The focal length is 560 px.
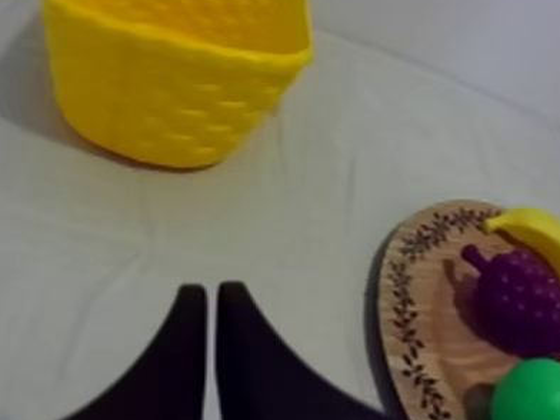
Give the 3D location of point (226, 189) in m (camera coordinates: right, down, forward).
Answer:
(-0.042, -0.016, 0.429)

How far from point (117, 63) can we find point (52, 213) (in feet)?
0.364

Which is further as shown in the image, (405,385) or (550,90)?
(550,90)

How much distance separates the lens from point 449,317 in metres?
0.403

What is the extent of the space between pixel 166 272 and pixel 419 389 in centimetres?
18.2

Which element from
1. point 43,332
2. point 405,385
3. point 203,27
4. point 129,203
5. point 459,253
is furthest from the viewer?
point 203,27

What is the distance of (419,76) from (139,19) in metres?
0.383

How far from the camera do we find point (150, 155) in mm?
391

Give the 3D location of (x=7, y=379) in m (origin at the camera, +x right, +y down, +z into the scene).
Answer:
(-0.143, 0.092, 0.260)

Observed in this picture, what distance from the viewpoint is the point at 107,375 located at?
286 millimetres

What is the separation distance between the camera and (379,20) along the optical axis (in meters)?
0.697

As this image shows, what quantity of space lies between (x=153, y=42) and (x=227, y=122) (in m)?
0.086

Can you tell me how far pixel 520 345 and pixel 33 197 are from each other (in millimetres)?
378

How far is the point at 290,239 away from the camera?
414mm

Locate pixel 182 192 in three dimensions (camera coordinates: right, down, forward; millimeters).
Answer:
(-73, -13, 410)

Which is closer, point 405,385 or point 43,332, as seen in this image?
point 43,332

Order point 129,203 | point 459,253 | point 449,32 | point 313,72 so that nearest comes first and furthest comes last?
1. point 129,203
2. point 459,253
3. point 313,72
4. point 449,32

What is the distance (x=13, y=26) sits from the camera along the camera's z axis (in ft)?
1.604

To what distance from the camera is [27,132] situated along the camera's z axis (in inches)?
15.69

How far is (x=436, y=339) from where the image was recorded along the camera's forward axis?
0.382 metres

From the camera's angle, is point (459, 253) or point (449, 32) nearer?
point (459, 253)

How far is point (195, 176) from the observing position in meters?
0.426

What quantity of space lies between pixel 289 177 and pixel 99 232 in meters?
0.174
